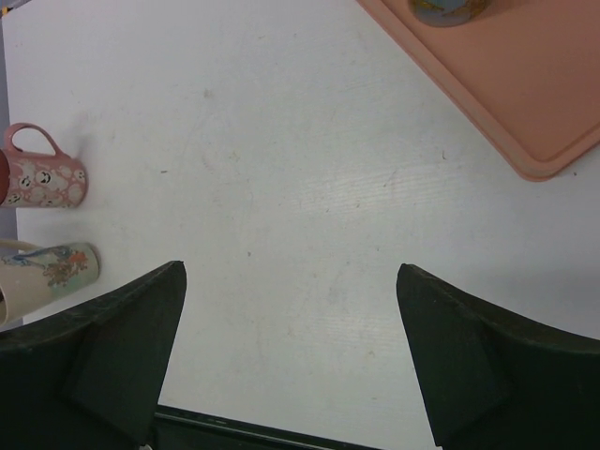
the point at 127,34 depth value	55.9 cm.
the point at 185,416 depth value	52.8 cm.
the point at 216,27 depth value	48.7 cm.
